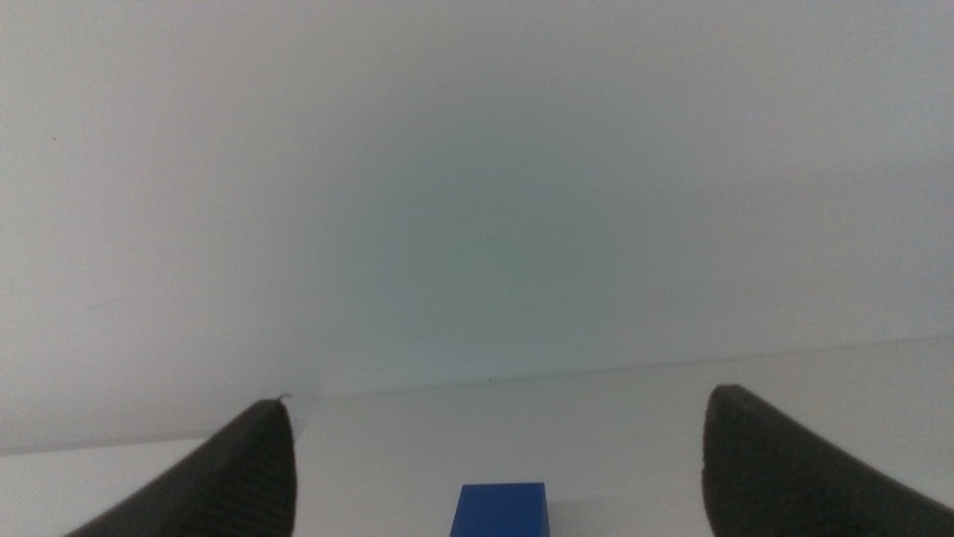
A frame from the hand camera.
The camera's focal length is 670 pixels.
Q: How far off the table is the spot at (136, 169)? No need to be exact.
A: Roughly 25 cm.
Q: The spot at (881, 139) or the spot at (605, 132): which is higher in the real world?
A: The spot at (605, 132).
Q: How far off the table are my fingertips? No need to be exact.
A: Roughly 23 cm.
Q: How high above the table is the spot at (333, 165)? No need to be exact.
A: Roughly 23 cm.
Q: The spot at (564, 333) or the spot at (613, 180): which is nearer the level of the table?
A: The spot at (564, 333).
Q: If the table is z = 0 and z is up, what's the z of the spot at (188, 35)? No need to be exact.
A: Roughly 35 cm.
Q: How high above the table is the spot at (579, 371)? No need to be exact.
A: Roughly 0 cm.
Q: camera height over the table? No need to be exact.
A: Roughly 30 cm.
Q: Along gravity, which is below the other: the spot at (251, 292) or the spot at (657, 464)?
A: The spot at (657, 464).
